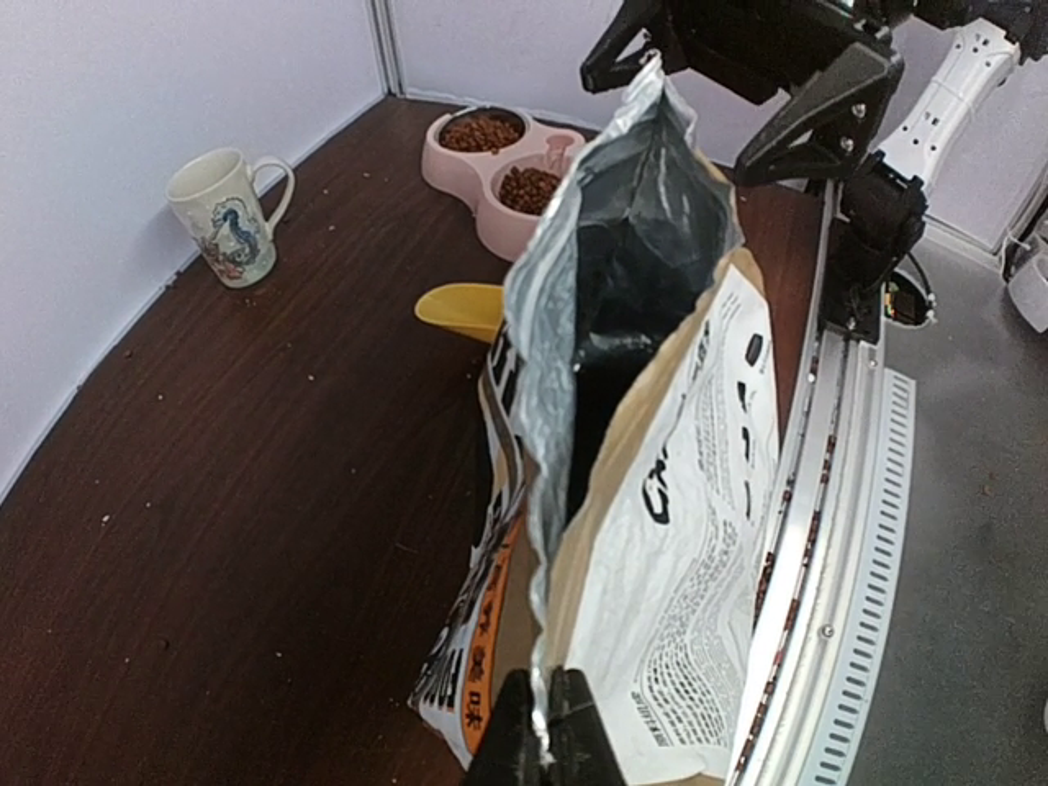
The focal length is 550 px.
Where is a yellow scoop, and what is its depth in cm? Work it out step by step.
Position in the image: (460, 305)
Opposite edges: (458, 284), (458, 333)
Apparent size = 333 − 284 = 49 px
Physical size ≈ 4.3 cm
Distance from the camera = focal length × physical size ÷ apparent size = 550 × 4.3 ÷ 49 = 48.3 cm
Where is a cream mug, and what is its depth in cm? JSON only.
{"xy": [231, 218], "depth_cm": 48.0}
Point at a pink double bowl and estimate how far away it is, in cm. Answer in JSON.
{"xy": [444, 164], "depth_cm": 60.7}
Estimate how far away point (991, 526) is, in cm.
38.1
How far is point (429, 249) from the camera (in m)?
0.576
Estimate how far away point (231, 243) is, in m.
0.500
